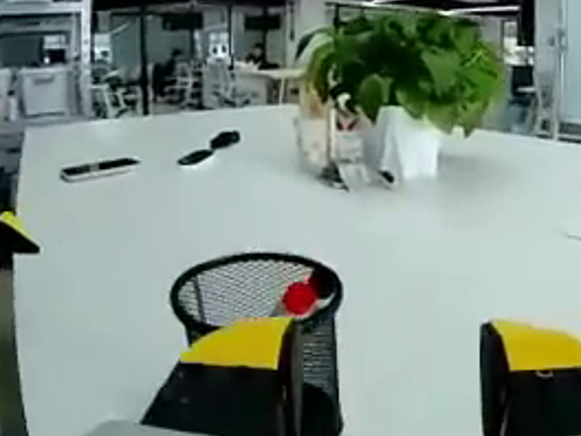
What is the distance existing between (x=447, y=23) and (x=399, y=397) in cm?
65.4

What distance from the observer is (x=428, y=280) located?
0.436 m

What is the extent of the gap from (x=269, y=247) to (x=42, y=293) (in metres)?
0.260

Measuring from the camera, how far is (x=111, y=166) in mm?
899

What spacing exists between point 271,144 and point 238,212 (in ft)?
1.756

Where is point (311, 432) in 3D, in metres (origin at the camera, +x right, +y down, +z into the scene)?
(0.007, 0.122, 0.243)

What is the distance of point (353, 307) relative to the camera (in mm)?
402

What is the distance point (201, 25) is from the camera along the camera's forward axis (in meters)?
5.739

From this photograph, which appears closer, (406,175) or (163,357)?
(163,357)

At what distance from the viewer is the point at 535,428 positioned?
0.074 m

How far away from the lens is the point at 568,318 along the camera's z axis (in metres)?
0.336

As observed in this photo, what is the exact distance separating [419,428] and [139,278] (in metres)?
0.313

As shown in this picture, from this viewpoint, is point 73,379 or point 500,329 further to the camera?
point 73,379

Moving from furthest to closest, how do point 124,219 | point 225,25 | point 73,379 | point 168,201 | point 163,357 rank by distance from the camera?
point 225,25 → point 168,201 → point 124,219 → point 163,357 → point 73,379

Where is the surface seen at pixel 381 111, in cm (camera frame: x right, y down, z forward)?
(15.3, -17.9, 75.5)

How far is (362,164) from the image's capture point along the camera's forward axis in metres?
0.848

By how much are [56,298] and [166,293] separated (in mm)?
113

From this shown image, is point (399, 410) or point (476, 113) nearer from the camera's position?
point (399, 410)

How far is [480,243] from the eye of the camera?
20.14 inches

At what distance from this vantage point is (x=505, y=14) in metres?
4.729

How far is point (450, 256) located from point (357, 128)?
18.81 inches

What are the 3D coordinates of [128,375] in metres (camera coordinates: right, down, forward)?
(-0.120, 0.119, 0.313)

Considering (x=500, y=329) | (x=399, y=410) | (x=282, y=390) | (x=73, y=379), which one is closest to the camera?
(x=282, y=390)
